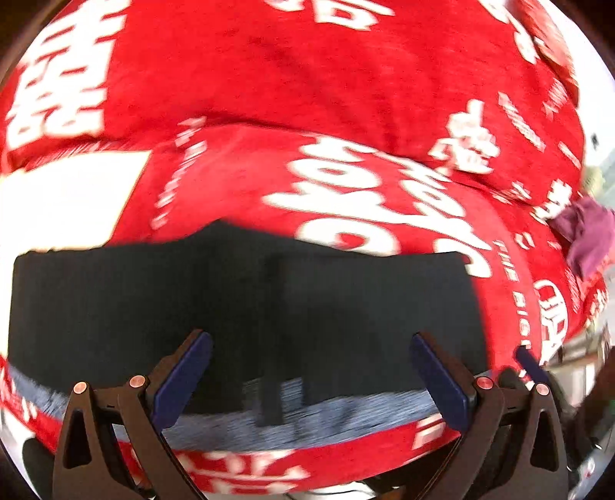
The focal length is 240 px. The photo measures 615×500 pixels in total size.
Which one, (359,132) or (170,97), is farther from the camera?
(359,132)

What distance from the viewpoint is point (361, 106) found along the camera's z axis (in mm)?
323

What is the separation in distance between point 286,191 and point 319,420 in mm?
257

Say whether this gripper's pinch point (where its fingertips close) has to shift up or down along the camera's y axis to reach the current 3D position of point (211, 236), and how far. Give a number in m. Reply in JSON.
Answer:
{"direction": "up", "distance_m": 0.058}

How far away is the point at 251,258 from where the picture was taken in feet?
0.66

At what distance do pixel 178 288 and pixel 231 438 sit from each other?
132 mm

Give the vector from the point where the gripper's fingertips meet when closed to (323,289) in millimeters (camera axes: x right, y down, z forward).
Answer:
(12, -13, 62)

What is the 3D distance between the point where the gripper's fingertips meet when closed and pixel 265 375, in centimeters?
7.0

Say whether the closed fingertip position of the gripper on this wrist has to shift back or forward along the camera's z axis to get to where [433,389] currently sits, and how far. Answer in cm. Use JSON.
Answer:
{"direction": "back", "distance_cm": 5.3}

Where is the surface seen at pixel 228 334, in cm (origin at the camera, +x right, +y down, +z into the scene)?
(-6.4, 5.8, 17.7)

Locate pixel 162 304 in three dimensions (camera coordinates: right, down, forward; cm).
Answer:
(-12.5, 3.6, 17.1)

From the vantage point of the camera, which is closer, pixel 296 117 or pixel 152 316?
pixel 152 316

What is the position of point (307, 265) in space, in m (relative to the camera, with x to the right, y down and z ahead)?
(-0.002, 0.003, 0.200)

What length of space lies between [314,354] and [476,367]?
7.02 inches

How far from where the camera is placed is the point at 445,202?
0.39m

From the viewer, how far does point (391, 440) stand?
189 millimetres

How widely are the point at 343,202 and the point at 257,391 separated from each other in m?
0.24

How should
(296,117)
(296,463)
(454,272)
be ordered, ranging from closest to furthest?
1. (296,463)
2. (454,272)
3. (296,117)

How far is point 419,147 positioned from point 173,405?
518 mm

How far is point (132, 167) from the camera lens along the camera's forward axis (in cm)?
26.3

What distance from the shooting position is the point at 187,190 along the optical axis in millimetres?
281

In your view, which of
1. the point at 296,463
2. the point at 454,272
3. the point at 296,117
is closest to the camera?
the point at 296,463

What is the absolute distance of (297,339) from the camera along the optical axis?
175 millimetres

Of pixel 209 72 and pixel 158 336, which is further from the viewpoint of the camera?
pixel 209 72

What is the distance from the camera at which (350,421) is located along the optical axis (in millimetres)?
158

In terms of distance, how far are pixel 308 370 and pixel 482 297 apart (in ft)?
0.96

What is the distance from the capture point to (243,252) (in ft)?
0.67
